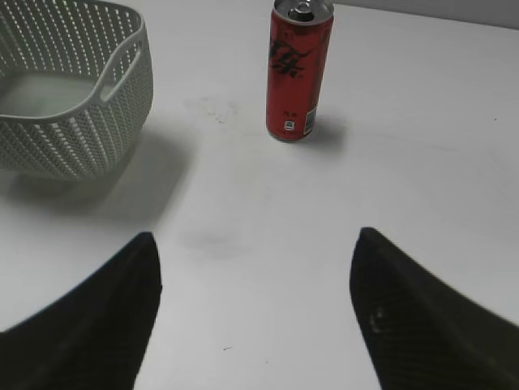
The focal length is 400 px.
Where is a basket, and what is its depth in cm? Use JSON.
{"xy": [82, 122], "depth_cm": 28.5}
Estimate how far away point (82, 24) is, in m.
0.38
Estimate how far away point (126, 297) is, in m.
0.09
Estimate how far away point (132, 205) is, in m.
0.38
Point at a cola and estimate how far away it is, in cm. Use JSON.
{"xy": [299, 72], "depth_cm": 36.4}
